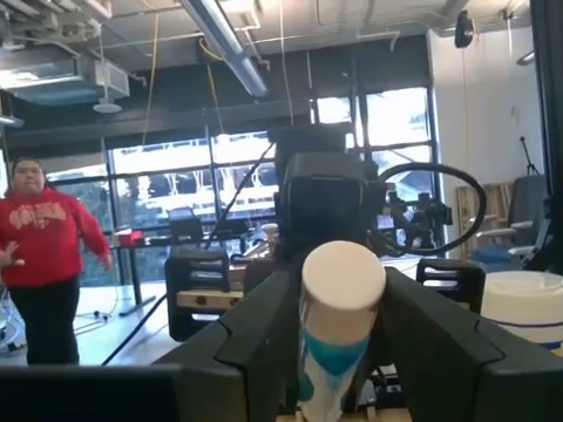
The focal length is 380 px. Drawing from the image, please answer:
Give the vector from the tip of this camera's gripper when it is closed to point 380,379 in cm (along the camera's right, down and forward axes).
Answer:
(14.0, 24.6, 47.9)

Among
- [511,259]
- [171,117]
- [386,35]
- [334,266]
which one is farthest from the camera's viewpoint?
[171,117]

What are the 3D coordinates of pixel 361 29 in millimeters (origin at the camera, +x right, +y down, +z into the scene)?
(866, -1949, 4041)

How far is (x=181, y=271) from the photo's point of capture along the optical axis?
23.2cm

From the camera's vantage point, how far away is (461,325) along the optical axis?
2.67 inches

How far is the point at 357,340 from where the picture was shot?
0.336ft

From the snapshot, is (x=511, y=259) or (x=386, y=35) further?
(x=386, y=35)

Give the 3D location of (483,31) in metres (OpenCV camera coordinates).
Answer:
(2.201, -1.960, 3.991)

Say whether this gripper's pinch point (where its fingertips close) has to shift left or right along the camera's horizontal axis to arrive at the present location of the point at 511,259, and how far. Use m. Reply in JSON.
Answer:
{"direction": "right", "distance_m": 1.508}

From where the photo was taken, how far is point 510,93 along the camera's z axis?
392.6 cm

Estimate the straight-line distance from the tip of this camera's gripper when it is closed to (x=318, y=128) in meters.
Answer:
0.184

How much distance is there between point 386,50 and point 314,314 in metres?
4.695

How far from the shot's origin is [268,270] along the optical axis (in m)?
0.207

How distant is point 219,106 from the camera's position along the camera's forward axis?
445.8cm

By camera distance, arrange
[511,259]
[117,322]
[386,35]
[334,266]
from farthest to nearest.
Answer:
[386,35] > [117,322] > [511,259] > [334,266]

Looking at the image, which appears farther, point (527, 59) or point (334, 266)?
point (527, 59)

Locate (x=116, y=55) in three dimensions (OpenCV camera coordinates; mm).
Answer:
(-1811, -1713, 4287)

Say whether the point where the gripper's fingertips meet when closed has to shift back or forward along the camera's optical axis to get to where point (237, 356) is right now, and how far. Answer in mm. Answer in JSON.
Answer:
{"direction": "back", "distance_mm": 50}

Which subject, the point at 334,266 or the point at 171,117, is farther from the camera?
the point at 171,117

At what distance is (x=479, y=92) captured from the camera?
3.982 metres

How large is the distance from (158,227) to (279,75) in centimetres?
219.5

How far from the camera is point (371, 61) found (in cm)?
427.5

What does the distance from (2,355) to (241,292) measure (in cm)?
401.9

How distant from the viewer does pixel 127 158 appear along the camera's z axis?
4.608 metres

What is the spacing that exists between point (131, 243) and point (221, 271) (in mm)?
4129

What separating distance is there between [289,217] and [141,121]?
4.765 m

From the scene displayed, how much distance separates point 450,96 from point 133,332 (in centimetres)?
403.9
